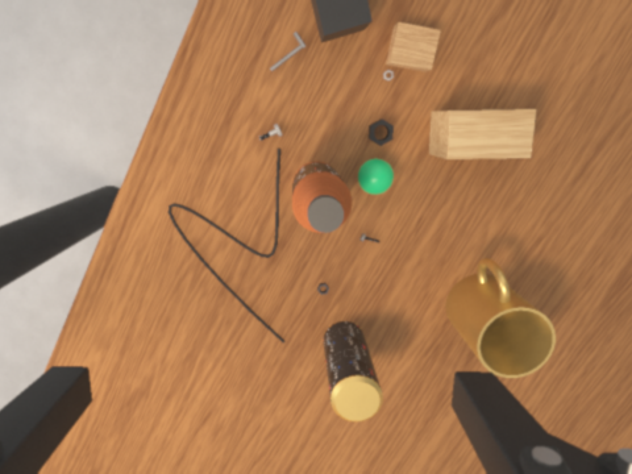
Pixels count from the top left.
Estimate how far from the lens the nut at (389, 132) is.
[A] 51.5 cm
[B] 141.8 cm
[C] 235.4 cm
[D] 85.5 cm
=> A
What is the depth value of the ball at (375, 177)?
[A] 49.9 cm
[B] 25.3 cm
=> A
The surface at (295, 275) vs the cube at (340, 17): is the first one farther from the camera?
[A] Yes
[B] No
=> A
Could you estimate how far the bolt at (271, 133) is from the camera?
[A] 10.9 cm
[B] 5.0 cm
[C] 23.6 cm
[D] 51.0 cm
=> D
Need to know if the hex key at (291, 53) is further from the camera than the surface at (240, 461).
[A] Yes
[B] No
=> B
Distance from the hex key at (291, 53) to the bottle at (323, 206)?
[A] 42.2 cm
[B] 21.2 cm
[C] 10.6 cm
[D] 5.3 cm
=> B
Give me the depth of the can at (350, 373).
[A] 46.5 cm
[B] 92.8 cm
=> A
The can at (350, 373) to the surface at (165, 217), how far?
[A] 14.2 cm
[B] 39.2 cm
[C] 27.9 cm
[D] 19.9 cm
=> C
